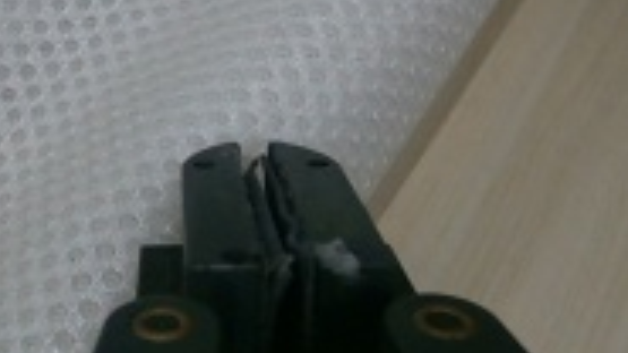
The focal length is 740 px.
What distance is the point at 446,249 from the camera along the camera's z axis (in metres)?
0.145

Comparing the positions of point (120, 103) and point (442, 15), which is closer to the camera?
point (120, 103)

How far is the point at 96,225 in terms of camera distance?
0.099 metres

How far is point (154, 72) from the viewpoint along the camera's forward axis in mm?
117

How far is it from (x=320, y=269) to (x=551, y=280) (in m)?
0.086

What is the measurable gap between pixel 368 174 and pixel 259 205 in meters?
0.032

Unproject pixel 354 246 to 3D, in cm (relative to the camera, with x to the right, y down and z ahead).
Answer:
(0.4, 0.7, 7.8)

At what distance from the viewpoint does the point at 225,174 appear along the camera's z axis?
0.093m

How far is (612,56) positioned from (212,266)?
0.408 ft

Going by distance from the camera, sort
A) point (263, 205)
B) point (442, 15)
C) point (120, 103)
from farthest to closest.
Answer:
point (442, 15) > point (120, 103) > point (263, 205)

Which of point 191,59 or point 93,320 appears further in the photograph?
point 191,59

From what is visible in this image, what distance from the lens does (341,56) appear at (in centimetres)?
11.5

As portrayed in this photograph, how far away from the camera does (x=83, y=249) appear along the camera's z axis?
9.8 centimetres

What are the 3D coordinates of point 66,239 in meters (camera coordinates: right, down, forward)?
(-0.034, 0.009, 0.099)

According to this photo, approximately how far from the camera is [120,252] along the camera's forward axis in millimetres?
97

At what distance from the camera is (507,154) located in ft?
0.509

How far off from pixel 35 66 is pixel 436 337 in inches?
3.62

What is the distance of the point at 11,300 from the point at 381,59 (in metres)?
0.067

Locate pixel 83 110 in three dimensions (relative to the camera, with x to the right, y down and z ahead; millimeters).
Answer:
(-40, -12, 124)

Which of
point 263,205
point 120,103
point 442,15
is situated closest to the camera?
point 263,205

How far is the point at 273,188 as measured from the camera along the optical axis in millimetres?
93

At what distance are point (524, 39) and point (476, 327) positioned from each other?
0.110m
